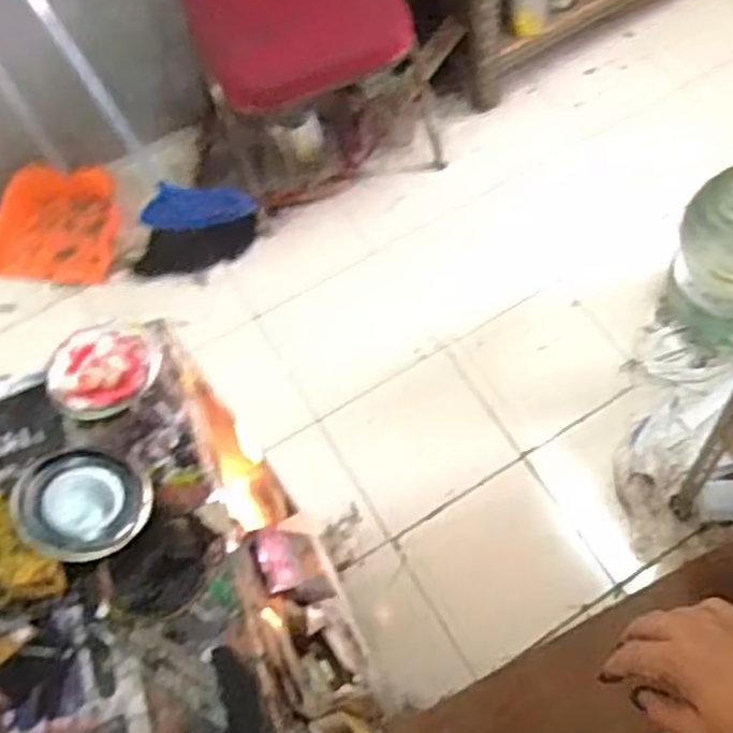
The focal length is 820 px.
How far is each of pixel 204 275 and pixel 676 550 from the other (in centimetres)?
122.9

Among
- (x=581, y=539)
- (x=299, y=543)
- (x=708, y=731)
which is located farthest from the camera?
(x=581, y=539)

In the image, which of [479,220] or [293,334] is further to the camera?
[479,220]

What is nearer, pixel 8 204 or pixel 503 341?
pixel 503 341

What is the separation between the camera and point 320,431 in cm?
173.0

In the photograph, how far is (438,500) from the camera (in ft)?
5.349

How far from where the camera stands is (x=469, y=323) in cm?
207.7

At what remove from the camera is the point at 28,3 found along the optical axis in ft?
5.551

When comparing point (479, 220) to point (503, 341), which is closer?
point (503, 341)

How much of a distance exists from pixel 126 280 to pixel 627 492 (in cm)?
127.0

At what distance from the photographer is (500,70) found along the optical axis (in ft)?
6.503

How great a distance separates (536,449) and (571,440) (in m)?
0.075

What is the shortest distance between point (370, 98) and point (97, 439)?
1409 millimetres

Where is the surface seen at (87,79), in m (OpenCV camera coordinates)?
(-0.575, -0.602, 1.801)

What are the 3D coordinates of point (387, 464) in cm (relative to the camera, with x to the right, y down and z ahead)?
(5.0, 20.1, 169.1)

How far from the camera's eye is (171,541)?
0.746 meters

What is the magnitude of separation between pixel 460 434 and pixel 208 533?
101.1 cm

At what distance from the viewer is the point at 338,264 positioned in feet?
6.486

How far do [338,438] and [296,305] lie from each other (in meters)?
0.364

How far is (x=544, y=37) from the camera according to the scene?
201.5cm

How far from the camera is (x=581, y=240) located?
2107 millimetres

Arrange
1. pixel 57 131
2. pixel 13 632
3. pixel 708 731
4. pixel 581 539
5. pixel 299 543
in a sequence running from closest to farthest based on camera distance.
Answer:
pixel 708 731 → pixel 13 632 → pixel 299 543 → pixel 581 539 → pixel 57 131

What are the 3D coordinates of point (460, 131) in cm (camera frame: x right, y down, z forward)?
(24.3, -59.5, 204.2)
